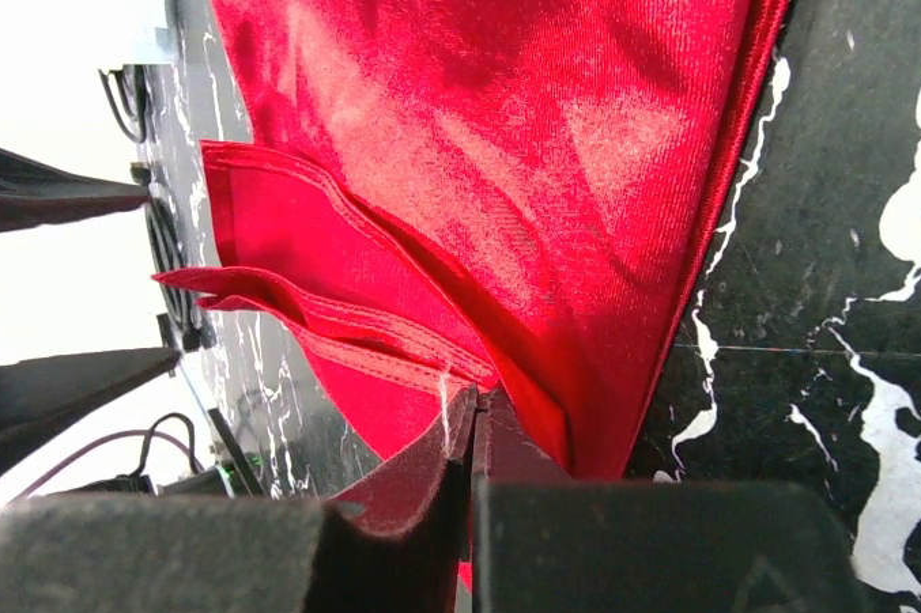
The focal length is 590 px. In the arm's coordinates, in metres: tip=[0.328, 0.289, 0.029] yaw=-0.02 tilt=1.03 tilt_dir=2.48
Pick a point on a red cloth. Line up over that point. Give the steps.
Red cloth: at (468, 203)
Going straight down, the gripper lands at: (503, 392)
Gap right in the image ≈ -0.013 m
Gap up in the image ≈ 0.047 m
Image right, in the arm's axes = (cos(yaw), sin(yaw)) = (cos(-0.02), sin(-0.02)) = (1.000, -0.020)
Image up, in the arm's axes = (-sin(yaw), cos(yaw)) = (0.020, 1.000)
Move = gap right × image right + gap up × image up = -0.013 × (1.000, -0.020) + 0.047 × (0.020, 1.000) = (-0.012, 0.047) m
New position = tip + move = (0.328, 0.289) + (-0.012, 0.047) = (0.316, 0.336) m
Length of the move = √((-0.012)² + 0.047²) = 0.049 m
Lined up already (within 0.02 m)? 0.049 ≥ 0.02, so no
